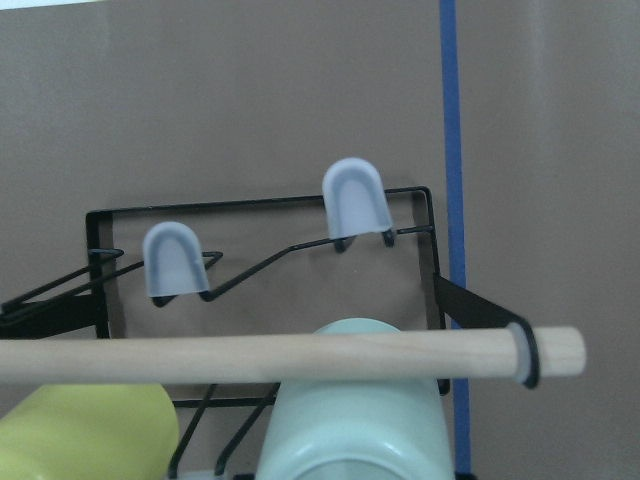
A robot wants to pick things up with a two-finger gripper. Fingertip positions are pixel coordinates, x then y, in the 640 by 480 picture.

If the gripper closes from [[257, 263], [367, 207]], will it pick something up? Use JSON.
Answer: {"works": false, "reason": "finger_hits_object"}

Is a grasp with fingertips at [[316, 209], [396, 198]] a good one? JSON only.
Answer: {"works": true}

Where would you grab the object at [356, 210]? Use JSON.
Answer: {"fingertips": [[308, 210], [403, 189]]}

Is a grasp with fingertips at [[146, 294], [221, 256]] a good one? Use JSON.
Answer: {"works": true}

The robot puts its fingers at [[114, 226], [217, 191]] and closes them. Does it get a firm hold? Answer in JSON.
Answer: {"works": false, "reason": "misses"}

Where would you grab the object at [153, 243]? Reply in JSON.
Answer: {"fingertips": [[139, 275], [210, 243]]}

